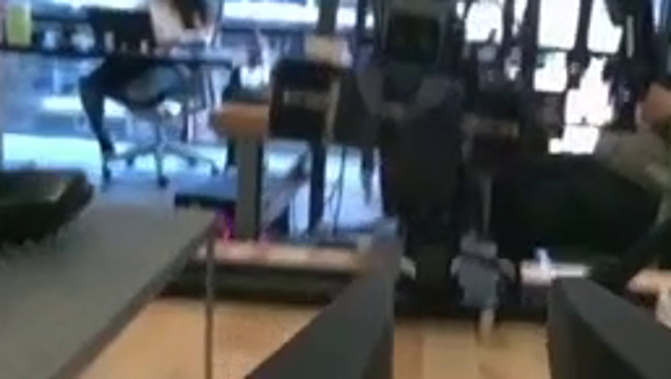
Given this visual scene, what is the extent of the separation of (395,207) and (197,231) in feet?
0.910

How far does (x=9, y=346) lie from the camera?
13.62 inches

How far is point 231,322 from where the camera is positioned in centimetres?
73.9

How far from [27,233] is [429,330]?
0.377 m

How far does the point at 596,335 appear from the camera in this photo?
0.086 meters

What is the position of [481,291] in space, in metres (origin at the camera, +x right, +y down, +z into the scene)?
(0.134, 0.092, 0.760)

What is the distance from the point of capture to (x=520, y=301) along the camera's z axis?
30.20 inches

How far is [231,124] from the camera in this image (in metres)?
2.151

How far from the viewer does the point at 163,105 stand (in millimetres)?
4067

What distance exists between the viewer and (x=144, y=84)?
4.064 meters

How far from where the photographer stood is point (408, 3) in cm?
64.0

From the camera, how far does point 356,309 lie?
94 mm

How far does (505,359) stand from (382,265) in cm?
18.0

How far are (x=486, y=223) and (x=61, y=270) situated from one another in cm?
42.3

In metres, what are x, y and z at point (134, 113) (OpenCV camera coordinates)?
(-0.942, -0.359, 4.087)

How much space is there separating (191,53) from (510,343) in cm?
352.7

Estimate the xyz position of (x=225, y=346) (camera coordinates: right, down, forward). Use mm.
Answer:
(-87, 127, 695)

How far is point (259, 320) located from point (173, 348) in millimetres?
90
